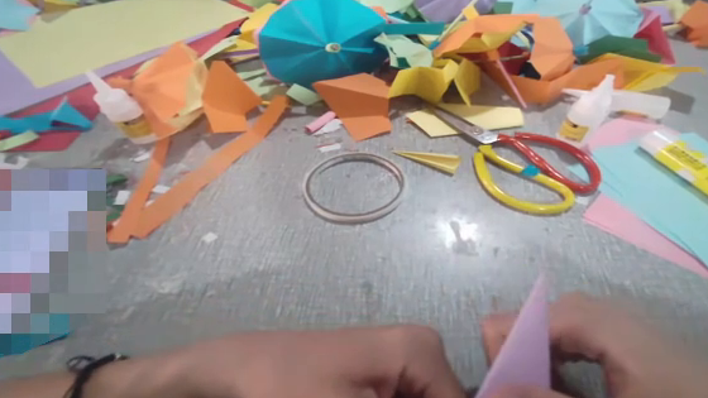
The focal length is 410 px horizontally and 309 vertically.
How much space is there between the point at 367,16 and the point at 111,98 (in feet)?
0.845

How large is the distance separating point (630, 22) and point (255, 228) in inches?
20.51

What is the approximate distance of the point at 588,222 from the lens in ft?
1.044

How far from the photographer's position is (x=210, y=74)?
14.68 inches

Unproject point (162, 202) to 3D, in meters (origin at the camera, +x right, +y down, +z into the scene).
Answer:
(-0.159, 0.000, 0.373)

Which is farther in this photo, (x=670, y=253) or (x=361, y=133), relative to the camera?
(x=361, y=133)

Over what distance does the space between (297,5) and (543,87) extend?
0.273 m

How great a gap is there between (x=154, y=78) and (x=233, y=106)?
0.240ft

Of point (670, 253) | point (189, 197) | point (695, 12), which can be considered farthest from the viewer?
point (695, 12)

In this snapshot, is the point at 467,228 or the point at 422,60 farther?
the point at 422,60

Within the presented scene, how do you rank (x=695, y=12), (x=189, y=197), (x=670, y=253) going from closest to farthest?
(x=670, y=253)
(x=189, y=197)
(x=695, y=12)

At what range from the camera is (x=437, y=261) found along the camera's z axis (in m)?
0.313

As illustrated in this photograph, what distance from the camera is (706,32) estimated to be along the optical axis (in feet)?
1.456

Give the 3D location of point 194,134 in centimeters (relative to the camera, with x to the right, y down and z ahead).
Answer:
(-15.9, -8.8, 42.0)

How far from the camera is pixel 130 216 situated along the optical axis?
365 mm

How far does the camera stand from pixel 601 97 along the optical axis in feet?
0.986

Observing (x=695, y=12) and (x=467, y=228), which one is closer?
(x=467, y=228)

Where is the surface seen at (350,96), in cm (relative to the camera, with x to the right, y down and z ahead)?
(-0.4, -13.6, 39.4)

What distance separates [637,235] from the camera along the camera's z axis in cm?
30.7

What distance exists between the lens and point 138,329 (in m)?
0.312

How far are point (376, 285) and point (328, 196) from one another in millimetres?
101

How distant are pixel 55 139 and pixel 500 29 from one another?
46.4 centimetres

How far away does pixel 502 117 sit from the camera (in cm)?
38.9
